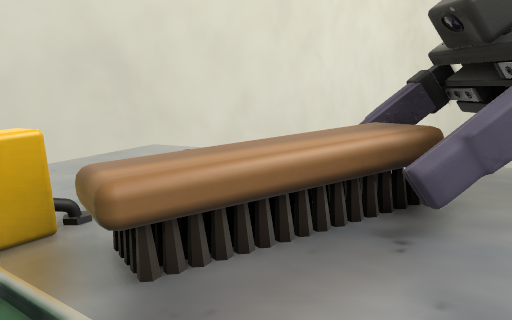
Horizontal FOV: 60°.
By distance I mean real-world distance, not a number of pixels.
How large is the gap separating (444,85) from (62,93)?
0.629m

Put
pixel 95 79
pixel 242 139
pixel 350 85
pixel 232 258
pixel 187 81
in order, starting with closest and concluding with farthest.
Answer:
1. pixel 232 258
2. pixel 95 79
3. pixel 187 81
4. pixel 242 139
5. pixel 350 85

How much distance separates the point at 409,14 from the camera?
1.717 meters

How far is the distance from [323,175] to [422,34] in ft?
6.120

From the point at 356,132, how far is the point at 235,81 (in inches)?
33.11

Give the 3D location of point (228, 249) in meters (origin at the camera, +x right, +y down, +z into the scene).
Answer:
(-0.009, 0.030, 0.149)

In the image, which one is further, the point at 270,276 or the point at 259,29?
the point at 259,29

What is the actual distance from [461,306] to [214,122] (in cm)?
87.9

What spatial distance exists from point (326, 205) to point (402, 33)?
1.673 metres

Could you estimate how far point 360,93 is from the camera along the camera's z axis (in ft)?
4.791

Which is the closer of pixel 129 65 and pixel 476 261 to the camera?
pixel 476 261

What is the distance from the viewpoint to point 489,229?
0.523 feet

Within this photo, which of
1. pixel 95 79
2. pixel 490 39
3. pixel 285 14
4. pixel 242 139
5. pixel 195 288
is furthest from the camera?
pixel 285 14

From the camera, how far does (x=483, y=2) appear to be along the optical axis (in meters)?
0.179

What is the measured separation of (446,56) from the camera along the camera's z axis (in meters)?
0.216

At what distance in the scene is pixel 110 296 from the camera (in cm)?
12.8

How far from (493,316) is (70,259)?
13.3cm

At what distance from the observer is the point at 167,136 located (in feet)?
2.873

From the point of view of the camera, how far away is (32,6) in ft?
2.196

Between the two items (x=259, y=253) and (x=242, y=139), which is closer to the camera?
(x=259, y=253)

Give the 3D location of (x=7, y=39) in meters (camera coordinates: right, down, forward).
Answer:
(-0.360, -0.175, 0.646)

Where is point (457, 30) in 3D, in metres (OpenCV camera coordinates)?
(0.089, -0.057, 0.197)

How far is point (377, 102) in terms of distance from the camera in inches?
61.34
